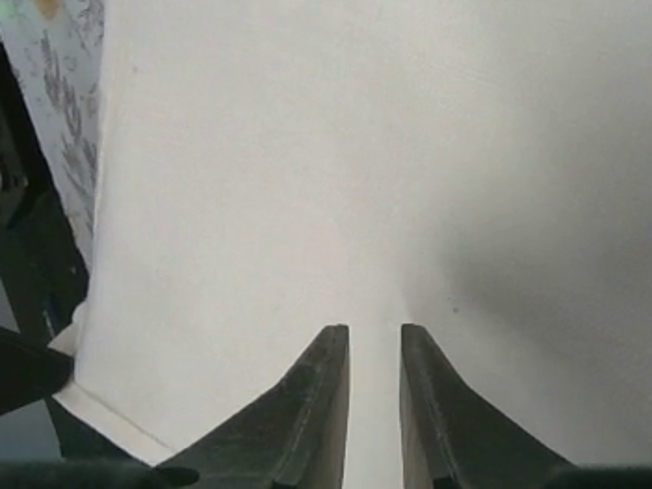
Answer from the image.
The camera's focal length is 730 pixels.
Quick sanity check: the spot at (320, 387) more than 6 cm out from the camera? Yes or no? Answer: yes
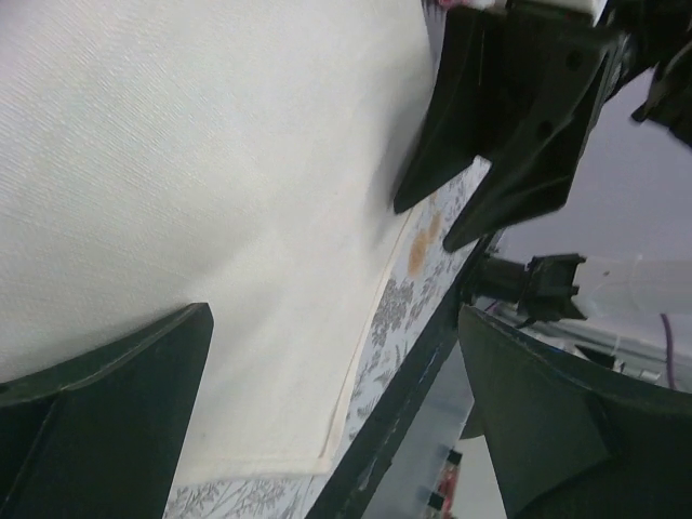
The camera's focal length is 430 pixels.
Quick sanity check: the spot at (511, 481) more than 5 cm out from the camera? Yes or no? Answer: yes
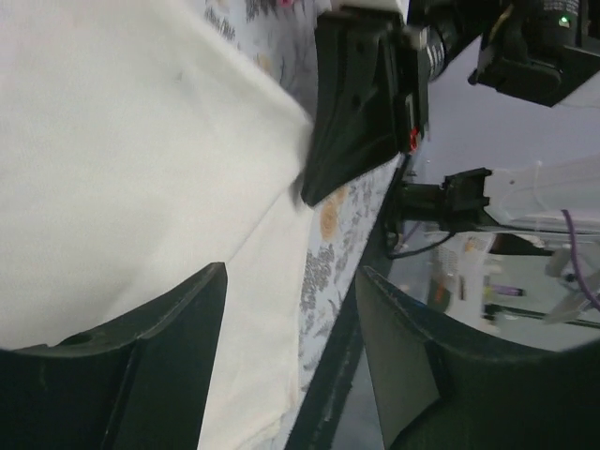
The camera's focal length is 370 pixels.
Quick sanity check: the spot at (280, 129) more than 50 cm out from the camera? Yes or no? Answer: no
